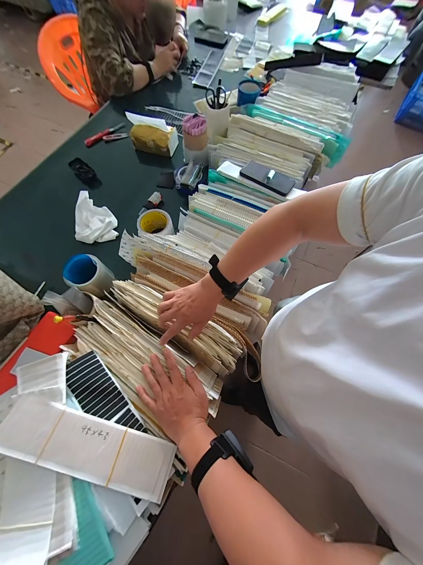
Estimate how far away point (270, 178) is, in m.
0.618
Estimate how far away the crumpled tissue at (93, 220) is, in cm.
67.4
